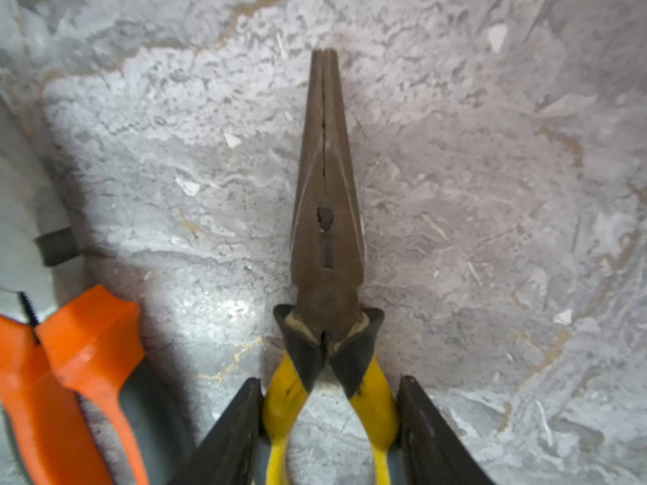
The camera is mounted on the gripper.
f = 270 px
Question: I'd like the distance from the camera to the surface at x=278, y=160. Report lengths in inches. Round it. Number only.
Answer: 3

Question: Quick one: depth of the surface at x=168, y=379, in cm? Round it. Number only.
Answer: 11

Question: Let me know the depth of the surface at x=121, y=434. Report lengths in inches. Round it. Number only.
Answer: 4

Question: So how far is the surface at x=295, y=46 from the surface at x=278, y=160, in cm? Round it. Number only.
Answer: 3

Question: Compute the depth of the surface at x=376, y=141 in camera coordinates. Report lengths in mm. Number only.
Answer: 79

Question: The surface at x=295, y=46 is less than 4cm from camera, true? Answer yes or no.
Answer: no

